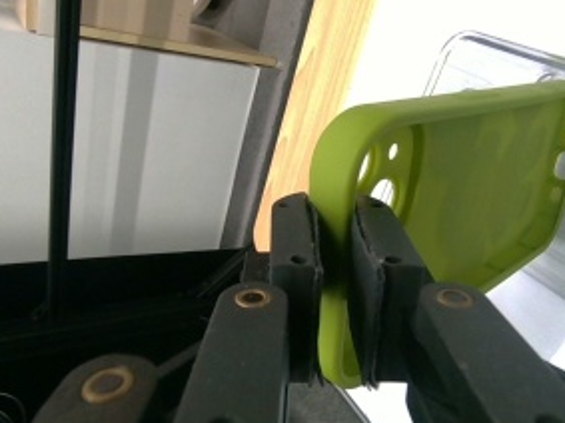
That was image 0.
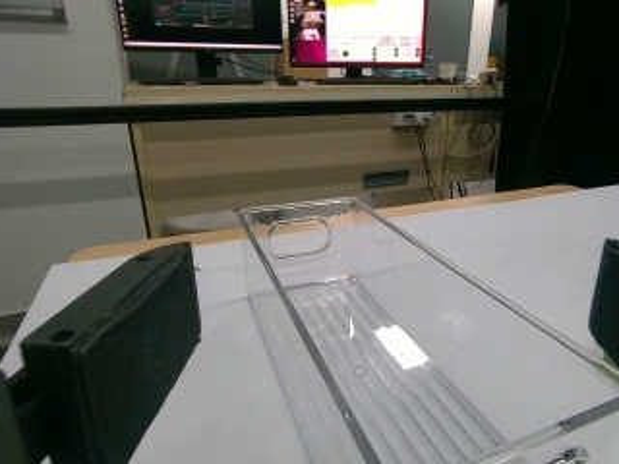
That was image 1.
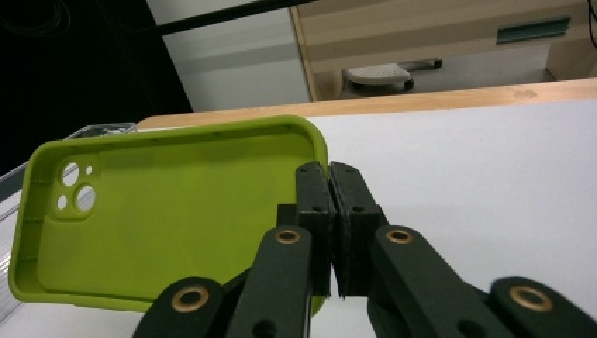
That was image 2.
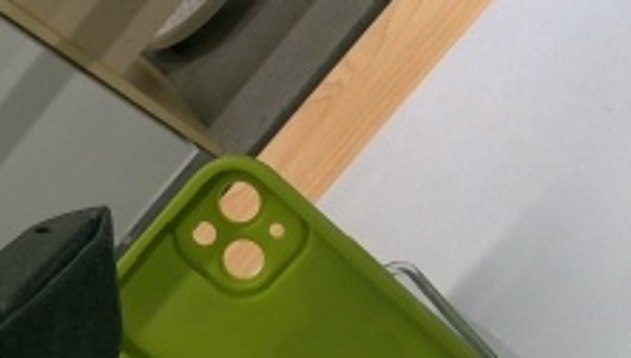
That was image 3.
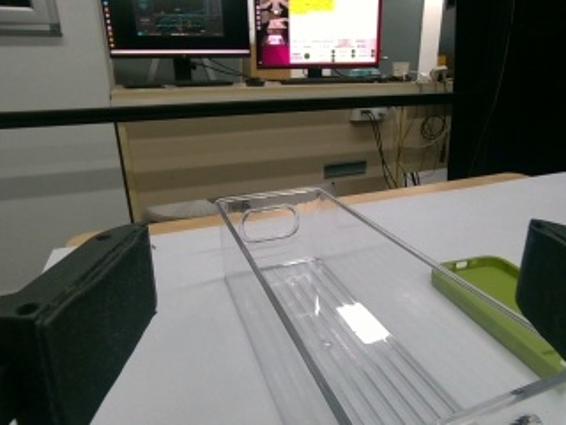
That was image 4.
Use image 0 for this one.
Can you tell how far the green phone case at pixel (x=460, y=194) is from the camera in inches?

5.7

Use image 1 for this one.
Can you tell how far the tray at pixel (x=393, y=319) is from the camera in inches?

12.3

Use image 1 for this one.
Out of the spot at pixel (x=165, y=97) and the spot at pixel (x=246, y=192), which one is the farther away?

spot at pixel (x=246, y=192)

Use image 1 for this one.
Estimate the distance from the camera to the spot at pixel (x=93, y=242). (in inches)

54.7

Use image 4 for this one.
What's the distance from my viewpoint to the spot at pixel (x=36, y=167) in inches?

49.8

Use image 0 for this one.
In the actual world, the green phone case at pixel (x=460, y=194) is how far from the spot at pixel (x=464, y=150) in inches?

0.7

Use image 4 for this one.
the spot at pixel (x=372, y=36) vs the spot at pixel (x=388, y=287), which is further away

spot at pixel (x=372, y=36)

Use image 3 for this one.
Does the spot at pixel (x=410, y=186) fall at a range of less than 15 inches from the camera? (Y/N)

Y

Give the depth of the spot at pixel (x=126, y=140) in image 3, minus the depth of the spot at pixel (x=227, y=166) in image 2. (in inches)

49.3

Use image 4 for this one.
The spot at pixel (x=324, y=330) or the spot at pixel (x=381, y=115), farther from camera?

spot at pixel (x=381, y=115)

